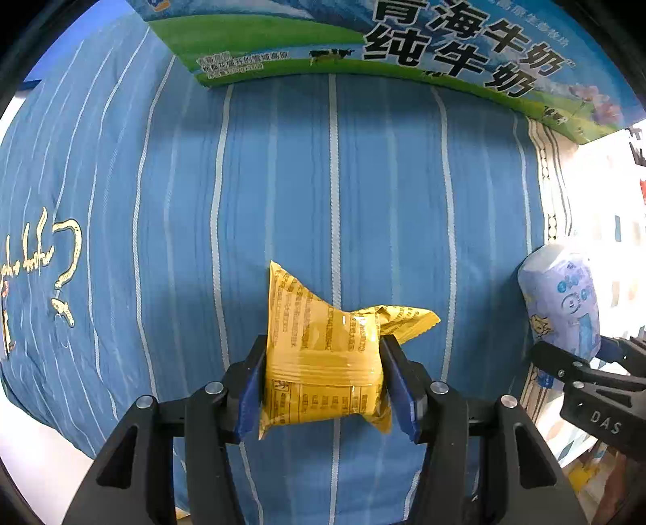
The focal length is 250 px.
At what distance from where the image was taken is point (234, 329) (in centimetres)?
14.0

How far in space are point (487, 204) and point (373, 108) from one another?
0.320ft

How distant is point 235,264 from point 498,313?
17.5cm

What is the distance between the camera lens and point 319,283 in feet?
0.453

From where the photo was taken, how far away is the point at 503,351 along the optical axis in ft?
0.468

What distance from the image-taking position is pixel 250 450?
0.150m

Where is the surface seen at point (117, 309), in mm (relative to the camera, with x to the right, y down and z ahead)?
(-157, 26, 138)

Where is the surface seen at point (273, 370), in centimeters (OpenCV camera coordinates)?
(-2.0, 3.8, 9.1)

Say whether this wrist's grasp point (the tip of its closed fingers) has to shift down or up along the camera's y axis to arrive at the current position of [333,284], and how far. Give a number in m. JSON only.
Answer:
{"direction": "up", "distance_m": 0.029}

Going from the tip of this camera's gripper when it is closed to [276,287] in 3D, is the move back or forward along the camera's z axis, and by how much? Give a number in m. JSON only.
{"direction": "back", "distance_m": 0.021}

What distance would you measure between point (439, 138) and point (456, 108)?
0.116 ft

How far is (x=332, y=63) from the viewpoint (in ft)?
0.367

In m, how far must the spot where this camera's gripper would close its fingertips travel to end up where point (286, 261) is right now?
0.048

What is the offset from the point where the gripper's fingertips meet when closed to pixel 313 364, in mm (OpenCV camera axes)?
(-4, 0, -38)

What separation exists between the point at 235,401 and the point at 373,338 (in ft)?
0.193

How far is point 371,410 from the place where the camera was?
3.48 inches

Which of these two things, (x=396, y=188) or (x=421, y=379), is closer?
(x=421, y=379)

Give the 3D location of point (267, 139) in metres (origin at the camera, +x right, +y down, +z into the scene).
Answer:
(-0.034, -0.081, 0.131)

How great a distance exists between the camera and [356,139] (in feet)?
0.432

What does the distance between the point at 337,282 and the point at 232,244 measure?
0.064 metres

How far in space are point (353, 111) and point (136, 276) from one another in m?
0.181

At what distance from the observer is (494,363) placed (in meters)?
0.143

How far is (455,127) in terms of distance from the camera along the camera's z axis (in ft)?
0.429

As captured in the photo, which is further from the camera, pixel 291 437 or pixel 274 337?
pixel 291 437
